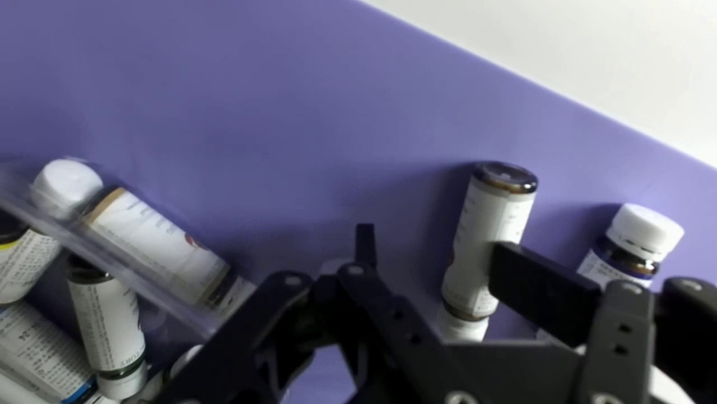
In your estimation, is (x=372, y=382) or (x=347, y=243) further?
(x=347, y=243)

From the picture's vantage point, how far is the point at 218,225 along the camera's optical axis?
18.2 centimetres

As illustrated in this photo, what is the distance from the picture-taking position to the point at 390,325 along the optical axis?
0.092 meters

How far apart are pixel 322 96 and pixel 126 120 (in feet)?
0.260

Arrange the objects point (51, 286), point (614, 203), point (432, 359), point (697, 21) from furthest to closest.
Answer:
point (51, 286)
point (614, 203)
point (697, 21)
point (432, 359)

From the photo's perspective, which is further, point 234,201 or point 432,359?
point 234,201

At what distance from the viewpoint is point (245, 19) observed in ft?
0.480

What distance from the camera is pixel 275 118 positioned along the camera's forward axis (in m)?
0.161

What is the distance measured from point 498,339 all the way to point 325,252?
0.318 feet

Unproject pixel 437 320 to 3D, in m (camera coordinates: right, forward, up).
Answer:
(0.035, 0.189, -0.054)

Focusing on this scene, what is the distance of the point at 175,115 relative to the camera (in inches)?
6.38

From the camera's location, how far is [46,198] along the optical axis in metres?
0.154

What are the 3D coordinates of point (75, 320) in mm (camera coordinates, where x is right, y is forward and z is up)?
(-142, 206, -58)

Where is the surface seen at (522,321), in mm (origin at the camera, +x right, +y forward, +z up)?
(78, 198, -56)

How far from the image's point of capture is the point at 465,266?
16.4 cm

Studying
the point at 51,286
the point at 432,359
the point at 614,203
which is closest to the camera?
the point at 432,359

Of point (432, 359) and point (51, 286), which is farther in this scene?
point (51, 286)

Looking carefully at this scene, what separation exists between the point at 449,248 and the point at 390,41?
0.295ft

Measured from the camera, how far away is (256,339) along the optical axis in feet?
0.307

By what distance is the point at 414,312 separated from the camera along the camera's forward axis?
0.321 ft

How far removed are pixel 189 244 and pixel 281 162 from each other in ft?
0.174

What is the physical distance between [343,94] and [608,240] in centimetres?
11.9

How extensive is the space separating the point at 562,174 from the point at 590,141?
0.016 m
